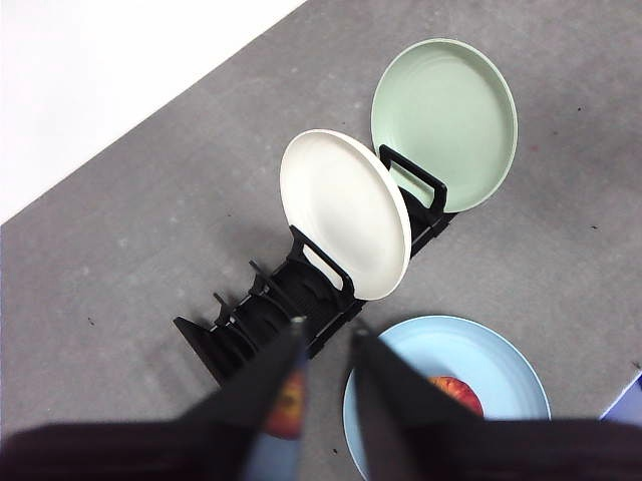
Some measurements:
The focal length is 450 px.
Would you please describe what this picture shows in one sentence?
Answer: The picture shows a black rack on a grey surface holding a white plate and a pale green plate, with a light blue plate carrying a red item nearby and blurry dark gripper parts at the bottom edge.
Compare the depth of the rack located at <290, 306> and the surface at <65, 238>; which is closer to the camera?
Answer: rack located at <290, 306>
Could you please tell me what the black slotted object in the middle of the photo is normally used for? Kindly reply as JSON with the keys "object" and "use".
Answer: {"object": "dish rack", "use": "holding plates upright for drying or storage"}
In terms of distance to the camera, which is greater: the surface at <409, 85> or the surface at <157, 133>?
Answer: surface at <157, 133>
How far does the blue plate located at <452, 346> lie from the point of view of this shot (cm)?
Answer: 49.9
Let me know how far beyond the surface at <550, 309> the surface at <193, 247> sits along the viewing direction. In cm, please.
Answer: 14.2
